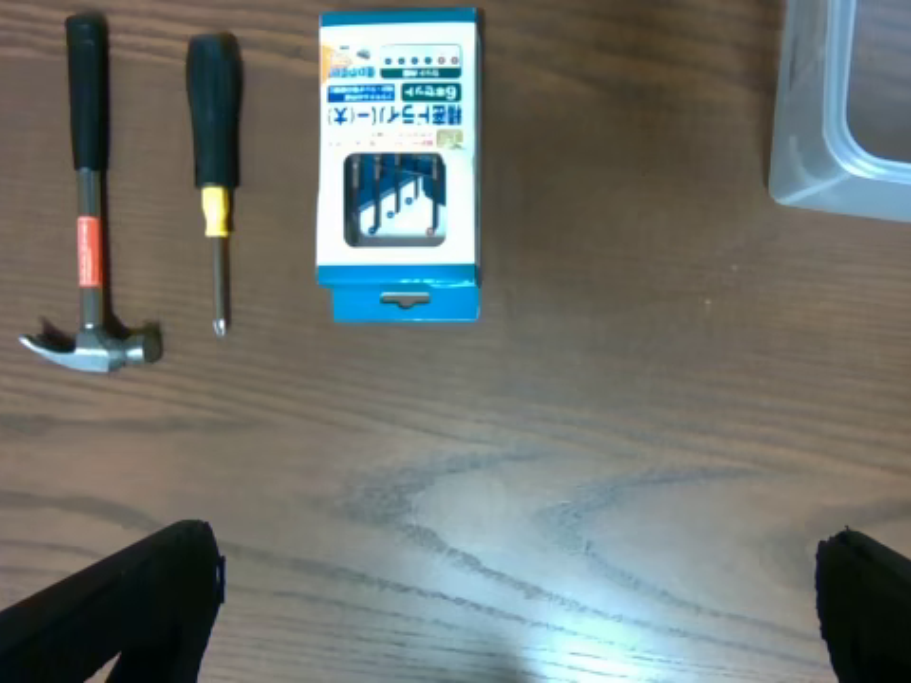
Could you work out the full three-part move from my fingertips to the dark screwdriver handle near column 215, row 55?
Left by 15.3cm / up by 6.6cm / forward by 26.7cm.
How far sideways must you move the gripper to be aligned with the box near column 399, row 55?
Left by 5.7cm.
16cm forward along the gripper axis — would that still leave it short of the box near column 399, row 55?
Yep.
If the gripper moves 40cm in the direction it points, is it still short of the hammer near column 101, row 351, or not?
Nope.
Is the hammer near column 101, row 351 on the gripper's right or left side?
Left.
how much up/down does the arm need to go, in the gripper's frame, to face the box near column 399, row 55 straight on
Up by 6.6cm.
